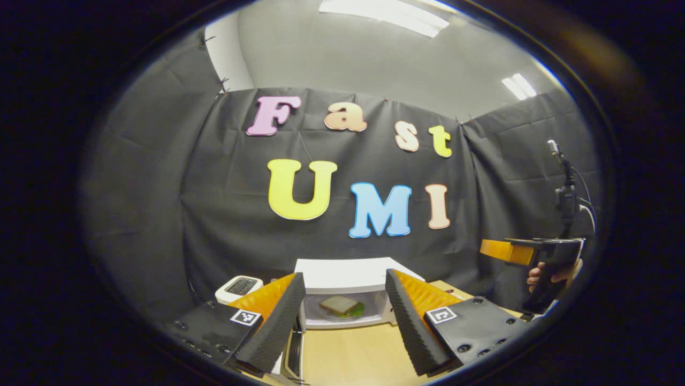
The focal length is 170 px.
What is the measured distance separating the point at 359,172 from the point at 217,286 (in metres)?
1.08

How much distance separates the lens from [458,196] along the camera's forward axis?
1021 mm

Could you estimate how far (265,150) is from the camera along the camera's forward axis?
822mm

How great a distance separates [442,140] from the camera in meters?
1.06

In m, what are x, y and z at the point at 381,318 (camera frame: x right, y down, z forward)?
(0.147, 0.532, 0.487)

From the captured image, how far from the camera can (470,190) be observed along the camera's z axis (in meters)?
0.99

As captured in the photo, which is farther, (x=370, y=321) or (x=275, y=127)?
(x=275, y=127)

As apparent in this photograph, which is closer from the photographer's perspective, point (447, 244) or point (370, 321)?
point (370, 321)

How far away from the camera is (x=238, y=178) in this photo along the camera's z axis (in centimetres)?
74.8

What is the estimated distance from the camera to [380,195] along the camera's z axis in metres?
0.91

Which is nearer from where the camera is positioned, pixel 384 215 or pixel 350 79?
pixel 384 215

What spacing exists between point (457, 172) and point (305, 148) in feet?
3.52

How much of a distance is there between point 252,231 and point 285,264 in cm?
23.3

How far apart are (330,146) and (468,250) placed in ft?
3.97

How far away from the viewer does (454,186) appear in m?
1.03

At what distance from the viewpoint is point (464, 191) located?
100.7 centimetres

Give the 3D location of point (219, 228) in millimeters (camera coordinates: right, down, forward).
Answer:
(-600, 176, 662)
